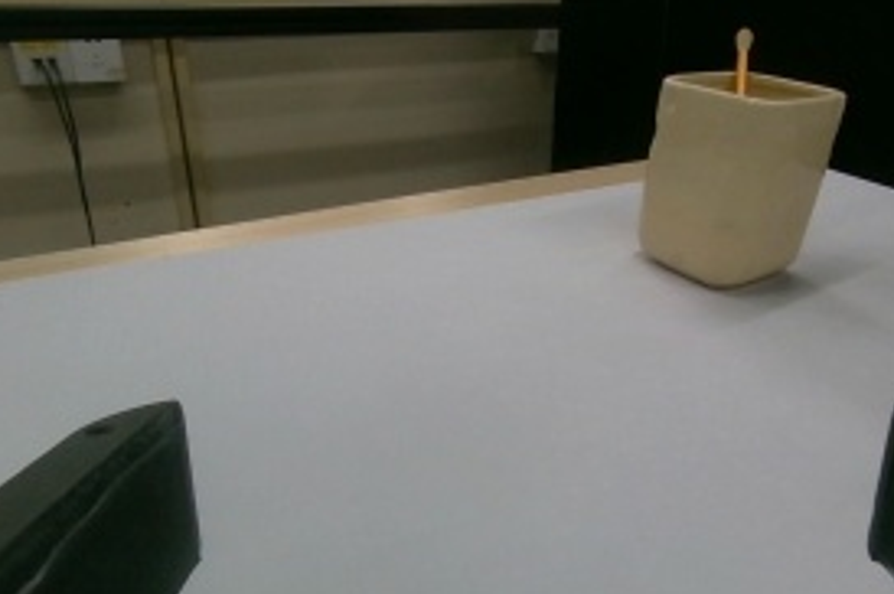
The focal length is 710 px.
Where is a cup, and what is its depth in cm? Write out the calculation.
Pixel: (742, 181)
Endpoints: (651, 158), (812, 198)
Apparent span = sqrt((812 - 651)^2 + (198 - 158)^2) = 166 px
Physical span: about 9.5 cm
Distance from the camera = focal length * physical span / apparent span = 710 * 9.5 / 166 = 40.6 cm
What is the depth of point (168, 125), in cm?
138.5
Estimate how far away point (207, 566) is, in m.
0.23
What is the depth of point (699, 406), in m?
0.32
